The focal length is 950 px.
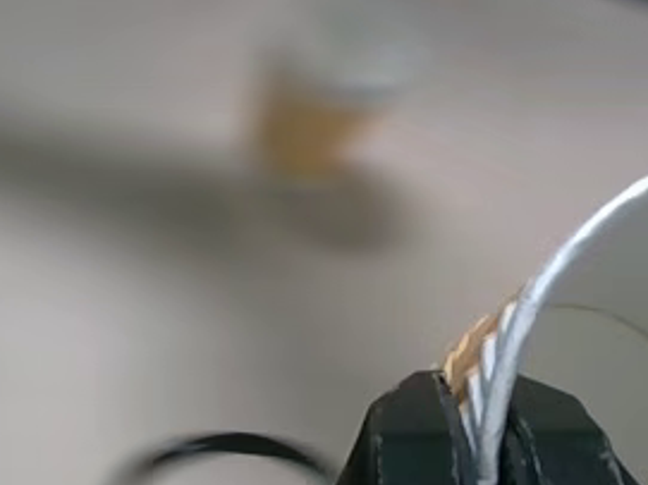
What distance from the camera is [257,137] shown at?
50.7cm

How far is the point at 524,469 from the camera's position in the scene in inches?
2.82

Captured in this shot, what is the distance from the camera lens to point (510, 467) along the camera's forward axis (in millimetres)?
72

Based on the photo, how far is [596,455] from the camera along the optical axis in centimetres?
7.2

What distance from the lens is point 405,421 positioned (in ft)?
0.248
